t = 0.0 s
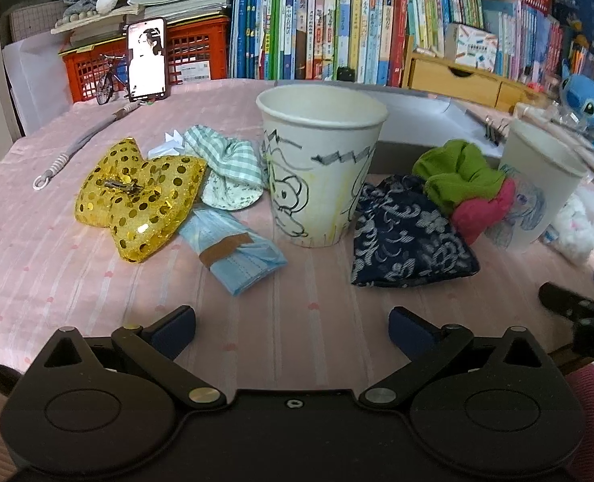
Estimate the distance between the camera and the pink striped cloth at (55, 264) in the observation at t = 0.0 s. 17.1 centimeters.
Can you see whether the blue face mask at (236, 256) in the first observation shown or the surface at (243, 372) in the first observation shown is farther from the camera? The blue face mask at (236, 256) in the first observation shown.
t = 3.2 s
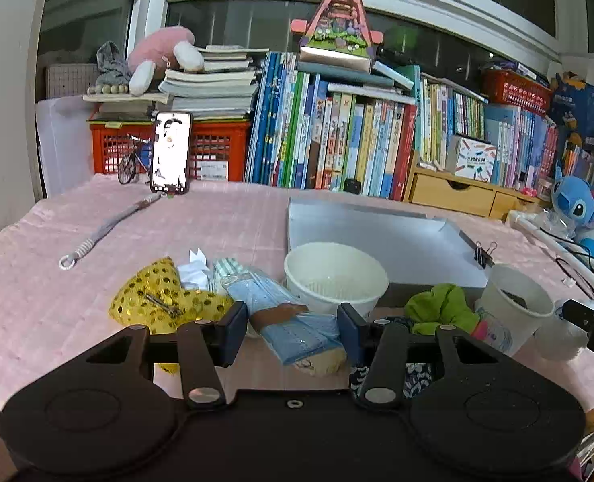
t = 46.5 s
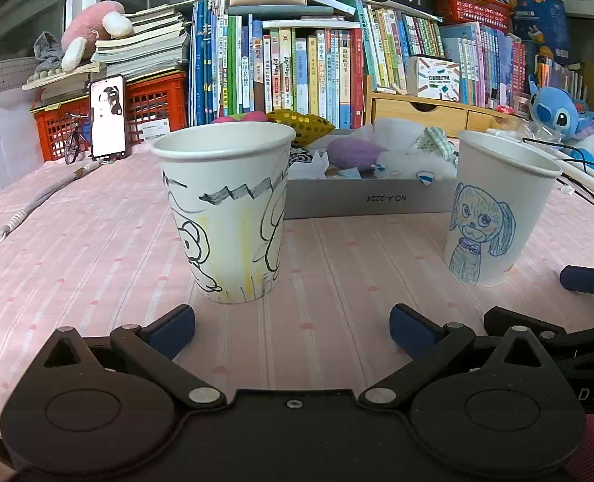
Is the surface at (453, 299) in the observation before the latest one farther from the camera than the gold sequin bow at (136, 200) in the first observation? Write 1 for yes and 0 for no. 1
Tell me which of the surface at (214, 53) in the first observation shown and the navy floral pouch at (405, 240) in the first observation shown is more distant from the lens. The surface at (214, 53) in the first observation shown.
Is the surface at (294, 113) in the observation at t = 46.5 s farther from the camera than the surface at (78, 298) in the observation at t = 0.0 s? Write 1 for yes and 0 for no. 1
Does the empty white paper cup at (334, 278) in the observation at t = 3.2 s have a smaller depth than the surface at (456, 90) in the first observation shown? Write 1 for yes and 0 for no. 1
